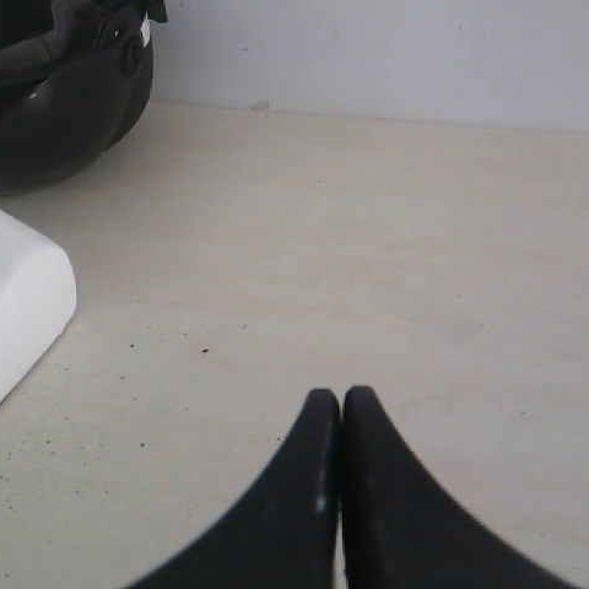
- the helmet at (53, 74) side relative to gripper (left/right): left
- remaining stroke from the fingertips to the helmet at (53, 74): 13.7 inches
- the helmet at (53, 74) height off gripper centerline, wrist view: up 2.0 inches
